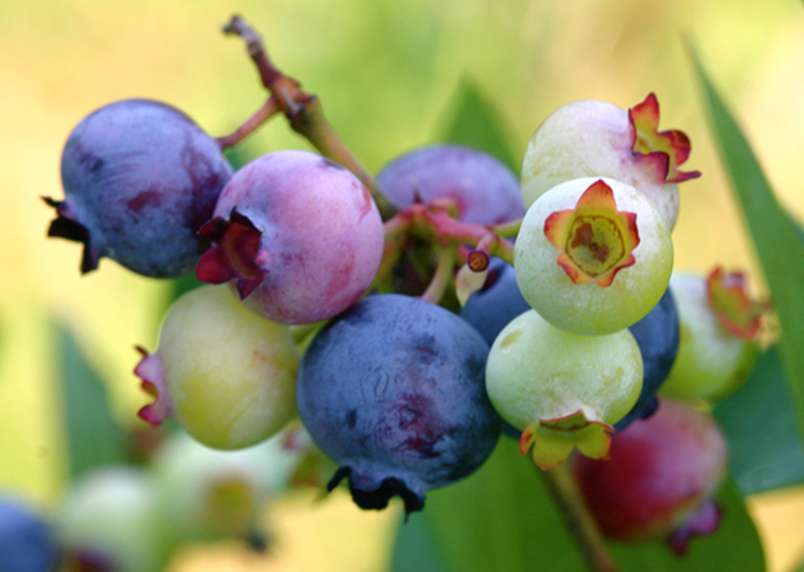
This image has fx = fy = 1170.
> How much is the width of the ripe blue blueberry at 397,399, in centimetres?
Width-wise, the ripe blue blueberry at 397,399 comes in at 1.5 cm.
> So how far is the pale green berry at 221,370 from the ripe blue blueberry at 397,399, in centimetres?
Between the pale green berry at 221,370 and the ripe blue blueberry at 397,399, the distance is 1.5 cm.
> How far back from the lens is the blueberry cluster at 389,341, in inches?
Measured from the camera, the blueberry cluster at 389,341 is 3.3 in away.
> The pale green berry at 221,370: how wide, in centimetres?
A grasp on the pale green berry at 221,370 requires a jaw opening of about 1.2 cm.
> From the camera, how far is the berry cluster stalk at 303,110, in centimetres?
The camera is separated from the berry cluster stalk at 303,110 by 9.1 cm.
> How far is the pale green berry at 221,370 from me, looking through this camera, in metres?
Seen from the camera, the pale green berry at 221,370 lies at a depth of 0.089 m.
